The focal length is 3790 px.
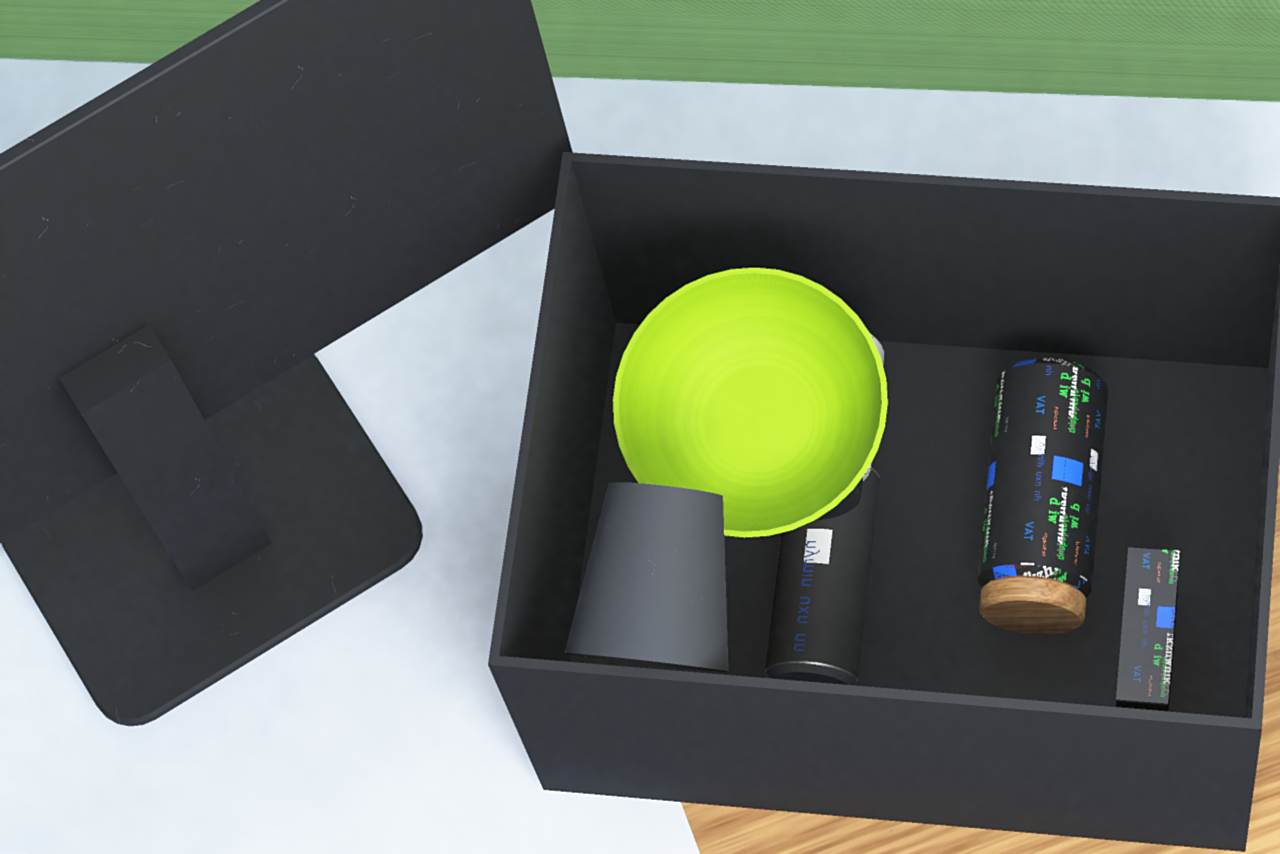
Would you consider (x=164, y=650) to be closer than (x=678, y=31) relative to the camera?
Yes

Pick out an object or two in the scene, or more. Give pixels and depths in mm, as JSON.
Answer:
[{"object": "cup", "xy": [655, 580], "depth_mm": 1969}, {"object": "monitor", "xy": [226, 289], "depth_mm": 2027}]

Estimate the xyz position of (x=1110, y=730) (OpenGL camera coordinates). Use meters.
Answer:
(0.242, -0.156, -1.949)

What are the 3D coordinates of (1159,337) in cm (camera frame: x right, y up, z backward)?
(30.3, 5.2, -220.6)

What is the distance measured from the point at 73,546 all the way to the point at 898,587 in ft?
1.615

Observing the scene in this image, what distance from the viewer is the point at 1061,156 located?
229.9cm

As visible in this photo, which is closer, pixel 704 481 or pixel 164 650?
pixel 704 481

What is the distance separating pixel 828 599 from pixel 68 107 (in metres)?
0.605

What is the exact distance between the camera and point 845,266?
85.39 inches

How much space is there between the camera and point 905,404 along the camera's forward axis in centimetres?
224.3

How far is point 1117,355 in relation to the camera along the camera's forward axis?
7.340 ft

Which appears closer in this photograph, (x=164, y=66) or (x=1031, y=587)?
(x=164, y=66)

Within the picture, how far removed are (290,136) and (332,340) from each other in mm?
228

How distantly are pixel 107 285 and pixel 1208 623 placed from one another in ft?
2.181

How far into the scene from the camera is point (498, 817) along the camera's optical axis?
2.175m

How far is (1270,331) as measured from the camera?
2179 millimetres

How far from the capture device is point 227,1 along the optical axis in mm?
2671

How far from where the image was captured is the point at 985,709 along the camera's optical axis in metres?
1.943
